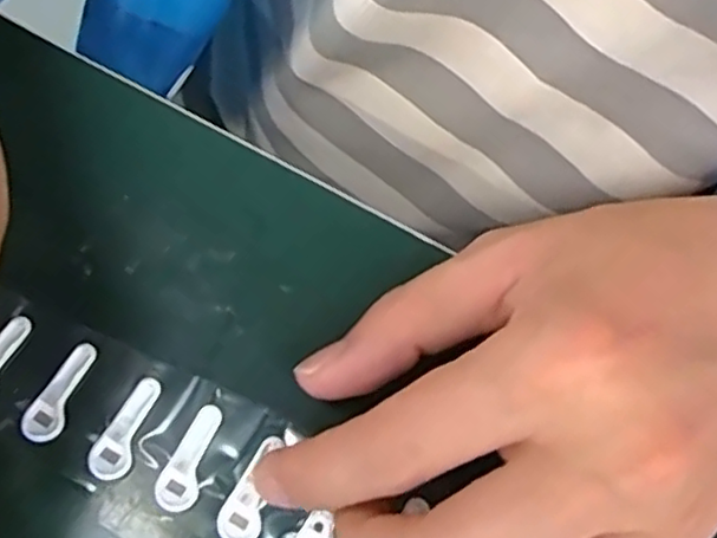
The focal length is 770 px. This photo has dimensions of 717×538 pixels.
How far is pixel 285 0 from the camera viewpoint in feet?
1.037

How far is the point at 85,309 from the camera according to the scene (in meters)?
0.216

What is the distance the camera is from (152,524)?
7.77 inches

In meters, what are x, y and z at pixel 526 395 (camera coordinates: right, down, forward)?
(0.034, 0.025, 0.156)

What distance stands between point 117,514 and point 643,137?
182 millimetres

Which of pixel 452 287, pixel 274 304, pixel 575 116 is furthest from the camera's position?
pixel 575 116

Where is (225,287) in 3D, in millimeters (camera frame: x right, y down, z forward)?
(-39, 5, 221)

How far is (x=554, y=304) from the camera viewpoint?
165mm

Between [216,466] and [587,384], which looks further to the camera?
[216,466]

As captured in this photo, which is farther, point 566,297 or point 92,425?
point 92,425

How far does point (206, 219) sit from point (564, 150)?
4.62 inches

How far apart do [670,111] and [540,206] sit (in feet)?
0.209

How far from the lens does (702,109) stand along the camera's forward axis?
0.215 metres

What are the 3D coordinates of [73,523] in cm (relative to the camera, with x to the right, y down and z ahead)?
(-7.4, 6.6, 19.8)

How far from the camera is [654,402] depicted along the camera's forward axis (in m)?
0.157

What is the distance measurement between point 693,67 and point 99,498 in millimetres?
194

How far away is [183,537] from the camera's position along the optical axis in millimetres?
197

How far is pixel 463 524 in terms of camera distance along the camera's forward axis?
0.155m

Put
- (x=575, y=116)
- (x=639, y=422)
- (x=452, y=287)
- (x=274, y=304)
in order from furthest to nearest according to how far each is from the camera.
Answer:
(x=575, y=116) → (x=274, y=304) → (x=452, y=287) → (x=639, y=422)

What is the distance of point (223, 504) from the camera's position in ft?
0.654

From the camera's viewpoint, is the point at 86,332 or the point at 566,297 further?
the point at 86,332

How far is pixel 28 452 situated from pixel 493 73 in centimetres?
17.7

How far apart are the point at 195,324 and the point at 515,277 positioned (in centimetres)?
8.9
